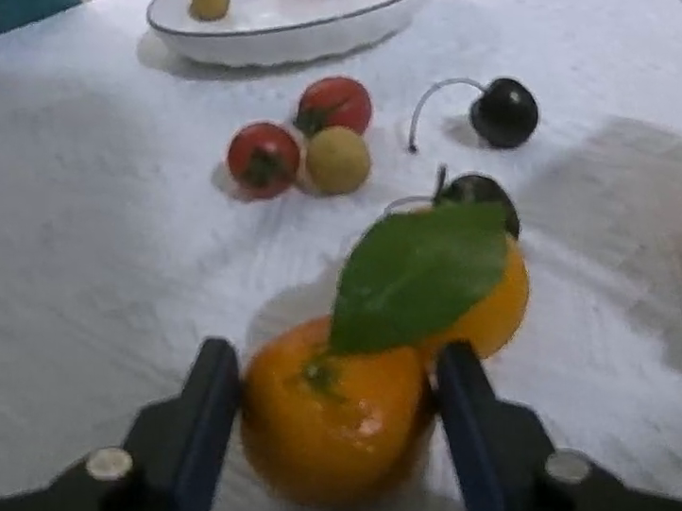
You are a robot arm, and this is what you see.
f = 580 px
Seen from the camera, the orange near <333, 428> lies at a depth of 10 centimetres.
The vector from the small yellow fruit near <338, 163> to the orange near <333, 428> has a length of 12 centimetres.
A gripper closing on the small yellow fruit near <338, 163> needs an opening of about 2 centimetres.
